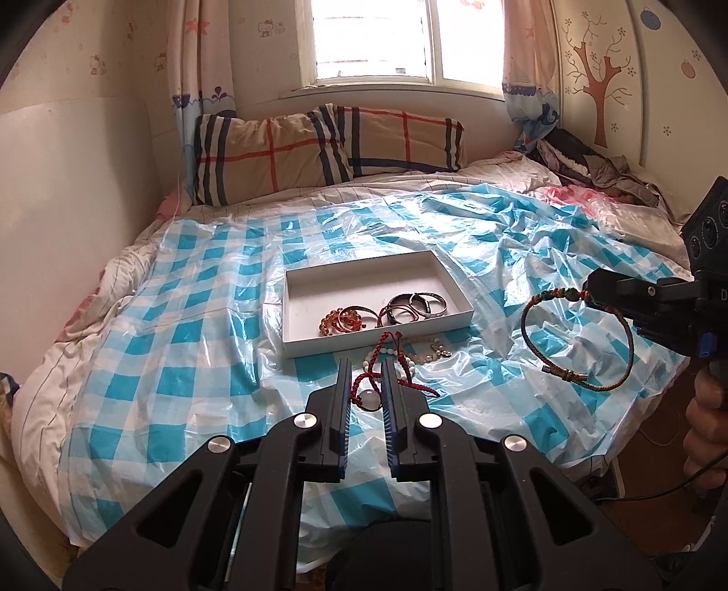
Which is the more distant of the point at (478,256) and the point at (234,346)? the point at (478,256)
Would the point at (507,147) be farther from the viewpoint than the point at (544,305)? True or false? true
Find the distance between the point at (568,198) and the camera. about 88.2 cm
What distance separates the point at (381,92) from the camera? about 104.4 cm
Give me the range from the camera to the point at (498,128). about 120.0 cm
